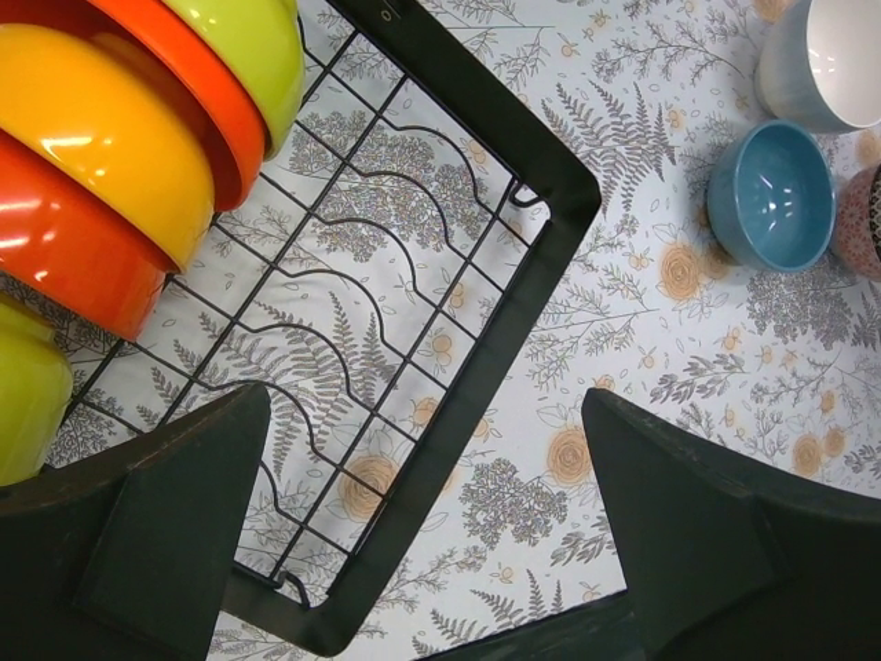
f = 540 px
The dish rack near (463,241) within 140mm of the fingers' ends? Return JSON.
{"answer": false}
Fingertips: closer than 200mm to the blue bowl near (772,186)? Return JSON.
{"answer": false}
